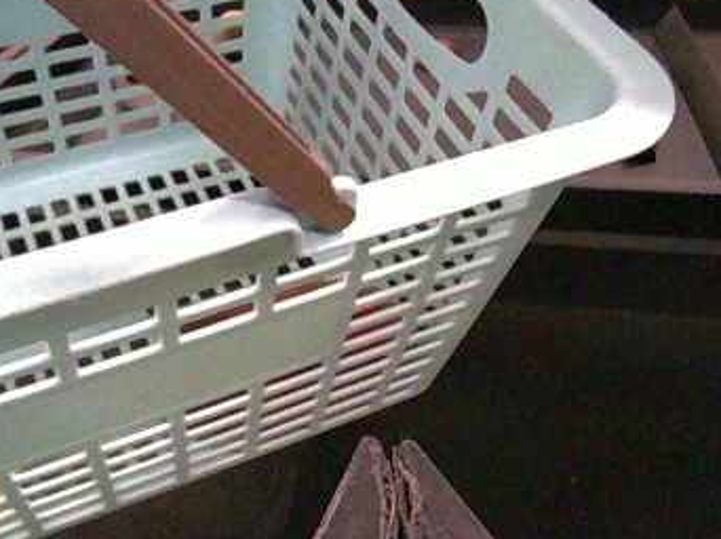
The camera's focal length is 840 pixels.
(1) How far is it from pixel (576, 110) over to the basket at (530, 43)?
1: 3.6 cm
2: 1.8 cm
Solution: 1
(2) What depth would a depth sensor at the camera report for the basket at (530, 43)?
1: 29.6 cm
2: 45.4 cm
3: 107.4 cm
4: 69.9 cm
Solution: 1
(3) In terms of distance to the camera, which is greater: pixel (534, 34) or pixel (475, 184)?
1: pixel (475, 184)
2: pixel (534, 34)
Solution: 2
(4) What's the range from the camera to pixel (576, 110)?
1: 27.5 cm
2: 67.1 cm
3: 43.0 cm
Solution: 1
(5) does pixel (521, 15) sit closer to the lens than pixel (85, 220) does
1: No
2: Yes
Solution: 2
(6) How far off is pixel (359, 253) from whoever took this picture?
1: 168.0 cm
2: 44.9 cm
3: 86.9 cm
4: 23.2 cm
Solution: 4
